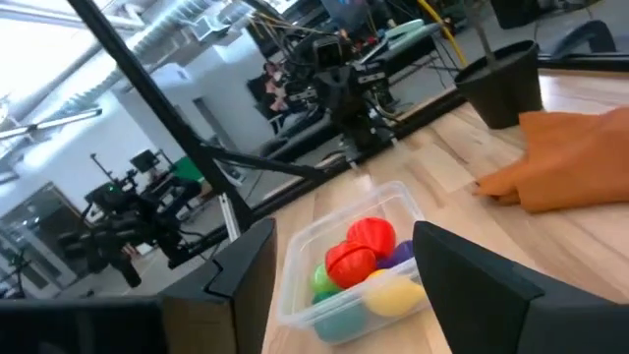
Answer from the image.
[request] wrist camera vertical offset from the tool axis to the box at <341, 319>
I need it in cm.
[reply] 16.8 cm down
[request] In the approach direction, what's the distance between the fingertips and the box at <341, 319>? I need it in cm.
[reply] 13.5 cm
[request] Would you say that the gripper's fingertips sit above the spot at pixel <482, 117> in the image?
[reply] no
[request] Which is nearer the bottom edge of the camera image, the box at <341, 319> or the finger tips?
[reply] the box at <341, 319>
